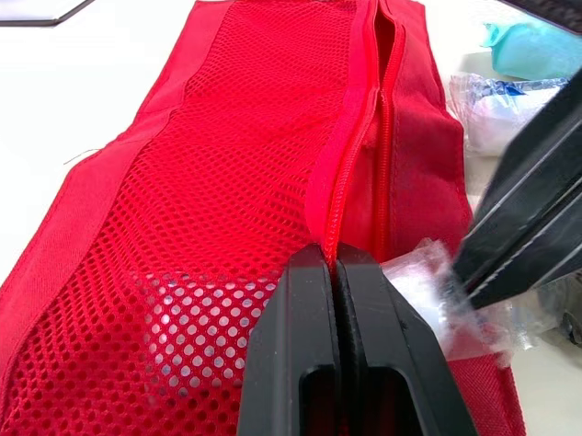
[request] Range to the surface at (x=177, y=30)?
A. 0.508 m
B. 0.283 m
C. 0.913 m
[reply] B
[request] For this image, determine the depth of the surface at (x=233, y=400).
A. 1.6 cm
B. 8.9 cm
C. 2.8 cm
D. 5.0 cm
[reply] B
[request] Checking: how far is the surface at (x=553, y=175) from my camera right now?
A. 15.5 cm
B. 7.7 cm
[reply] B
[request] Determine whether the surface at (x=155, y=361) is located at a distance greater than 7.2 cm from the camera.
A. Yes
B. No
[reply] A
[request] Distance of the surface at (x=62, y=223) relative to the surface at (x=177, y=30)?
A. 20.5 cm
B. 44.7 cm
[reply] A
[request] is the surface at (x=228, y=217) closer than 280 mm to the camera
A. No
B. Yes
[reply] B
